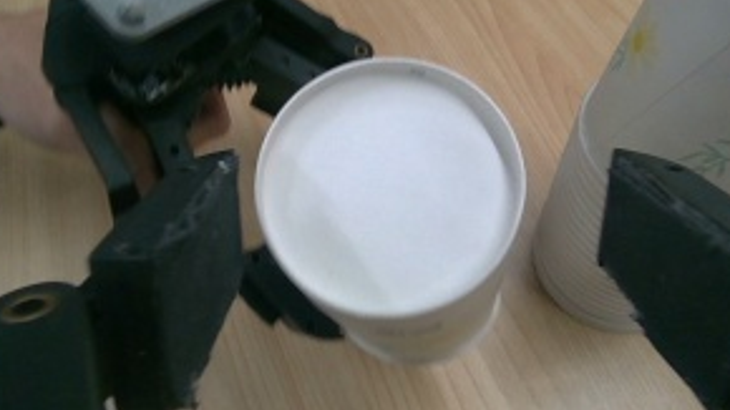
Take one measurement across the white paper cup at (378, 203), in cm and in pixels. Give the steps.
Physical size ~ 5.8 cm
Edge pixels: (257, 172), (513, 238)
Size in the image = sqrt((513 - 257)**2 + (238 - 172)**2) = 264 px
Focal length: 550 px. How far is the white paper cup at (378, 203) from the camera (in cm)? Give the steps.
Distance = focal length * physical size / size in the image = 550 * 5.8 / 264 = 12.1 cm
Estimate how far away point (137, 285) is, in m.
0.065
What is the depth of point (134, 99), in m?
0.161
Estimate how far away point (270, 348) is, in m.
0.251
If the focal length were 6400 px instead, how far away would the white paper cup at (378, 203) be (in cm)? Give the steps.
Distance = focal length * physical size / size in the image = 6400 * 5.8 / 264 = 140.6 cm
